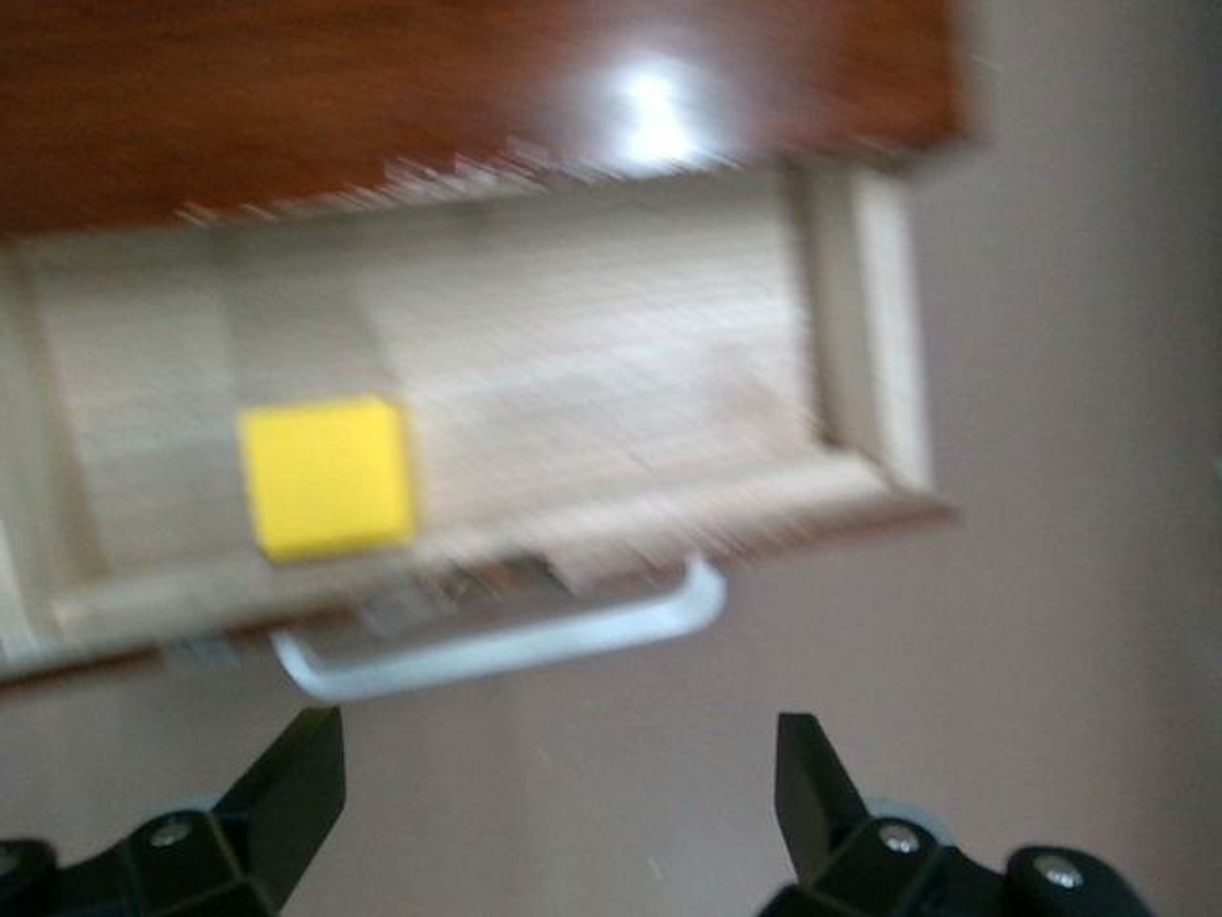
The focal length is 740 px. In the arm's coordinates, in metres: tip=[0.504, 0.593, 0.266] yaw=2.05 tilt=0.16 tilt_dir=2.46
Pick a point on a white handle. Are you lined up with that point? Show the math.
White handle: pixel (506, 648)
Spot straight below the gripper: (539, 601)
Gap right in the image ≈ -0.012 m
Gap up in the image ≈ -0.017 m
Image right, in the arm's axes = (cos(yaw), sin(yaw)) = (cos(2.05), sin(2.05)) = (-0.461, 0.887)
Image up, in the arm's axes = (-sin(yaw), cos(yaw)) = (-0.887, -0.461)
Move = gap right × image right + gap up × image up = -0.012 × (-0.461, 0.887) + (-0.017) × (-0.887, -0.461) = (0.021, -0.003) m
Goal = tip + move = (0.504, 0.593) + (0.021, -0.003) = (0.525, 0.590) m
Distance to move = √(0.021² + (-0.003)²) = 0.021 m
Lined up (within 0.02 m)? 0.021 ≥ 0.02, so no
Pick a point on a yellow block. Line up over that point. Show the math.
Yellow block: pixel (325, 463)
Spot straight below the gripper: (539, 601)
Gap right in the image ≈ -0.073 m
Gap up in the image ≈ 0.055 m
Image right, in the arm's axes = (cos(yaw), sin(yaw)) = (cos(2.05), sin(2.05)) = (-0.461, 0.887)
Image up, in the arm's axes = (-sin(yaw), cos(yaw)) = (-0.887, -0.461)
Move = gap right × image right + gap up × image up = -0.073 × (-0.461, 0.887) + 0.055 × (-0.887, -0.461) = (-0.015, -0.090) m
Goal = tip + move = (0.504, 0.593) + (-0.015, -0.090) = (0.489, 0.503) m
Distance to move = √((-0.015)² + (-0.090)²) = 0.091 m
Lined up before moving (within 0.02 m)? 0.091 ≥ 0.02, so no
